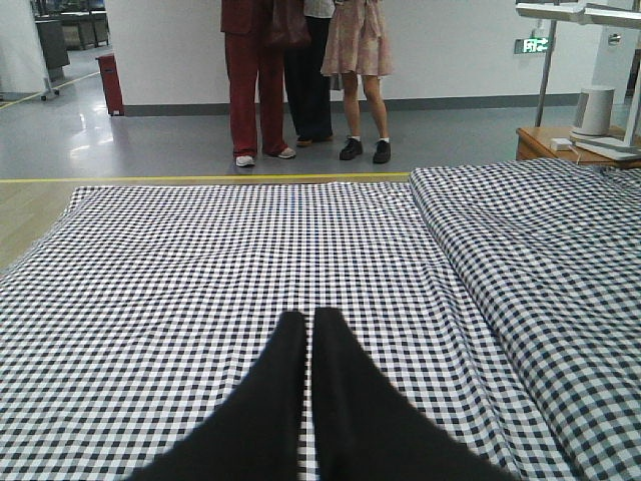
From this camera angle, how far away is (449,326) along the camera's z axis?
851mm

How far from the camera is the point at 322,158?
3.436 metres

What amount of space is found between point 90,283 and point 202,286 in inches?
9.29

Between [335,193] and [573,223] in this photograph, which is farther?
[335,193]

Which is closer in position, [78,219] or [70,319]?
[70,319]

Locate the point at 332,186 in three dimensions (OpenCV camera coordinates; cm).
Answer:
(7.2, -9.9, 149.6)

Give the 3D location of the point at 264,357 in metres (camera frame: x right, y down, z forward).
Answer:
(-0.009, 0.029, 0.106)

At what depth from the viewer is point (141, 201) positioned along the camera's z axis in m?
1.447

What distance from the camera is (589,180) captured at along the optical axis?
121.9 cm

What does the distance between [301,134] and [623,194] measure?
2848 millimetres

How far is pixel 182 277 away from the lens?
40.89 inches

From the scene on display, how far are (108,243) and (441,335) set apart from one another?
803 millimetres

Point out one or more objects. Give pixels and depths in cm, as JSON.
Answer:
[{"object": "bed", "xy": [149, 271], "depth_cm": 106.7}]

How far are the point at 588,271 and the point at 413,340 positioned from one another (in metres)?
0.333

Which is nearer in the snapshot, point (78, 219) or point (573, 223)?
point (573, 223)

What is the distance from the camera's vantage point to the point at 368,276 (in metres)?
1.027

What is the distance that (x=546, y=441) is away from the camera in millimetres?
631

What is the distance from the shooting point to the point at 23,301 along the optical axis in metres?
0.972
